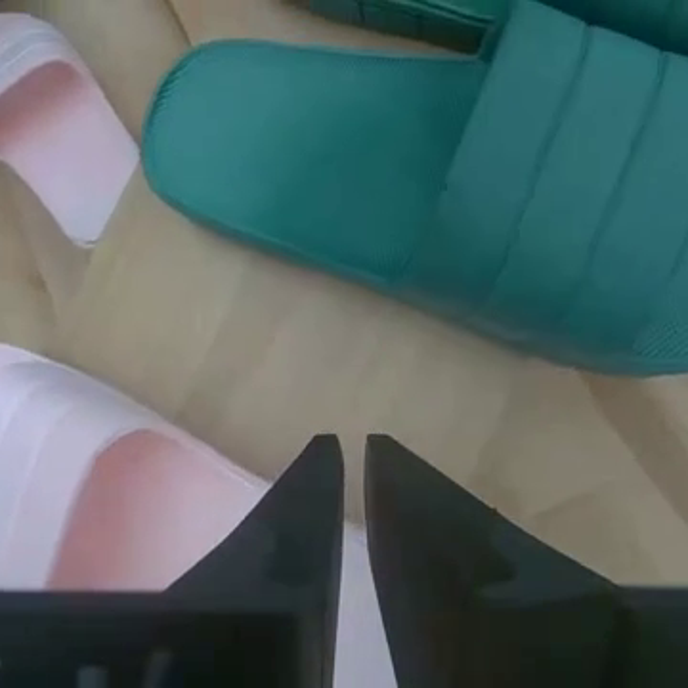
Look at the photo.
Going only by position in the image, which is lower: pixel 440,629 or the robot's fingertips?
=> pixel 440,629
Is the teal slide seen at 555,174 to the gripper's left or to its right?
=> right
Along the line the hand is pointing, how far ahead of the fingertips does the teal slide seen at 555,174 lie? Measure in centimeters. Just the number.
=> 9.4
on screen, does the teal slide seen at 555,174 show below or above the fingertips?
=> above
